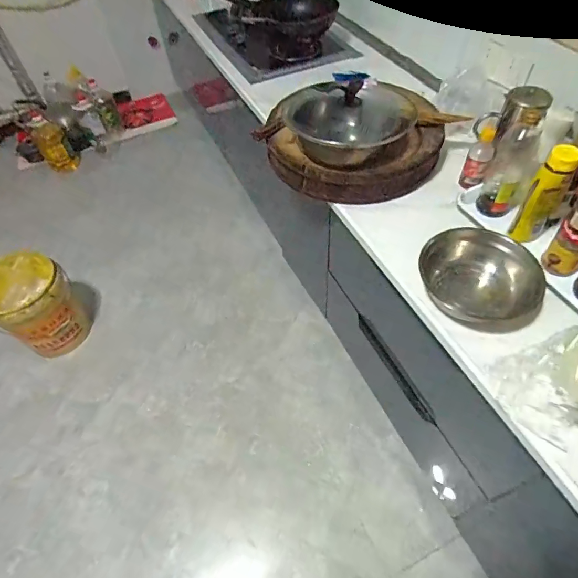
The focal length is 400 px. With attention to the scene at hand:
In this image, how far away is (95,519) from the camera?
134.6 cm

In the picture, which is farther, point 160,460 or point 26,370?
point 26,370

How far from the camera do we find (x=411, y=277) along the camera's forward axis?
0.896 m

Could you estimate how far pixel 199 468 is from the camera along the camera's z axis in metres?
1.422

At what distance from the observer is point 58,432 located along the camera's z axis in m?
1.551

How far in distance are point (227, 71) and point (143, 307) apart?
1064 mm

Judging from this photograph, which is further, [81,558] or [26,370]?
[26,370]

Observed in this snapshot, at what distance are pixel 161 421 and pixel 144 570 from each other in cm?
48.5

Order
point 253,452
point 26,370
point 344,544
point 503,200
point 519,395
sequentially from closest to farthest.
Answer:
point 519,395, point 503,200, point 344,544, point 253,452, point 26,370

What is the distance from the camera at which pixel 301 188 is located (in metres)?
1.062

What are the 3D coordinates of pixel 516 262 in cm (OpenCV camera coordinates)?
(45.1, -5.3, 77.8)

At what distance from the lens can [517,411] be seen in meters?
0.677

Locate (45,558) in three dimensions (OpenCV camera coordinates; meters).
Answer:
(-0.790, 0.876, 1.292)

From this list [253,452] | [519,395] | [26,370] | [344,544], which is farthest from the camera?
[26,370]

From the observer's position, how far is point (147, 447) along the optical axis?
150.4 cm

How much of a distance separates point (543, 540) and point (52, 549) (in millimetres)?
1496

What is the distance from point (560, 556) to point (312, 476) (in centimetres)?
72.4

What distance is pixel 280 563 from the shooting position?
123.6 cm

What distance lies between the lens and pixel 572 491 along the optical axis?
0.608 metres

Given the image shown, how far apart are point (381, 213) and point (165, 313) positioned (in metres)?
1.208

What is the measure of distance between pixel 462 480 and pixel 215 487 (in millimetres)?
833

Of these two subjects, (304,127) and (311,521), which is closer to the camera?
(304,127)

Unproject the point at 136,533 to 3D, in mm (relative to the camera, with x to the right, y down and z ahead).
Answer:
(-507, 811, 1317)
